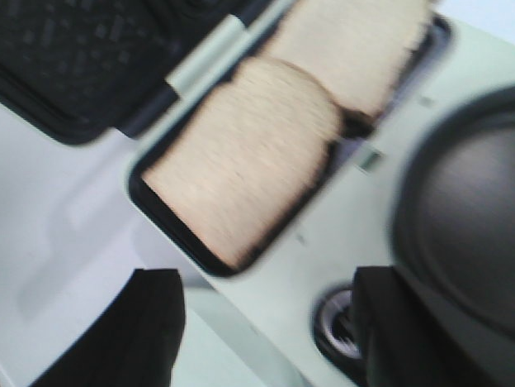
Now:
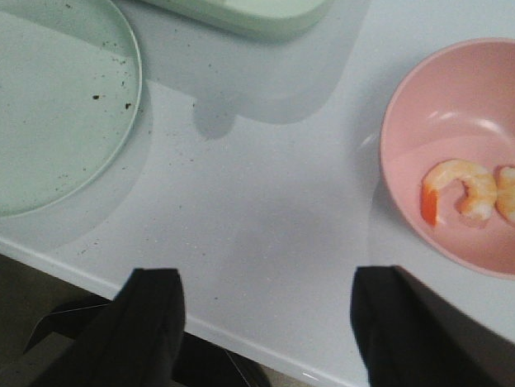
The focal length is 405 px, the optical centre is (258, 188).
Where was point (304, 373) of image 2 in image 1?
out of view
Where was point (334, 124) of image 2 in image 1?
out of view
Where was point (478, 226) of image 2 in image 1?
out of view
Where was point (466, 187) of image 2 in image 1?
out of view
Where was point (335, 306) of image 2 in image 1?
out of view
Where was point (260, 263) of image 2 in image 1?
out of view
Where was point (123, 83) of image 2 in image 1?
out of view
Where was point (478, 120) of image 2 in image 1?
out of view
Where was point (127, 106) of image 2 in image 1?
out of view
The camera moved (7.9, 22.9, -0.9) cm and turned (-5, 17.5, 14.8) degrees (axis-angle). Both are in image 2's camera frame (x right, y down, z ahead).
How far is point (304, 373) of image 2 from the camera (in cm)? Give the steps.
Match in image 1: out of view, so can't triangulate
Depth ≈ 25.7 cm
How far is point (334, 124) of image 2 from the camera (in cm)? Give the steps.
Match in image 1: out of view, so can't triangulate
Depth ≈ 29.1 cm
